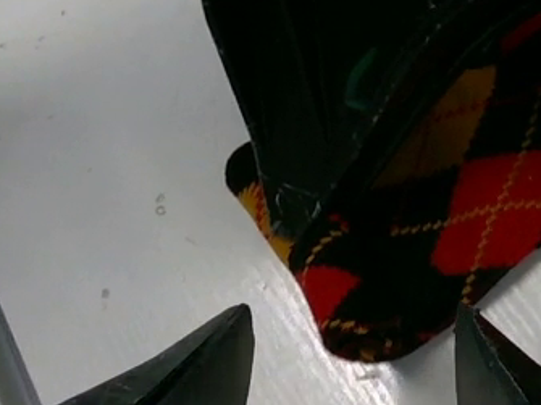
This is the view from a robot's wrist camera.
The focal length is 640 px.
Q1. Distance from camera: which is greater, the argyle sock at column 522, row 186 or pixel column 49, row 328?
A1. pixel column 49, row 328

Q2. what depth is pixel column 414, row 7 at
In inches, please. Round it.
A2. 6 inches

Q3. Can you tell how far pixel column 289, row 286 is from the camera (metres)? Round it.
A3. 0.22 metres

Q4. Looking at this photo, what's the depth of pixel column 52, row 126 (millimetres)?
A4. 295 millimetres

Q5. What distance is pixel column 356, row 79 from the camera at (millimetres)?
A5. 163 millimetres

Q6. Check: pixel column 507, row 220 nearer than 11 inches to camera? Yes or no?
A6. yes

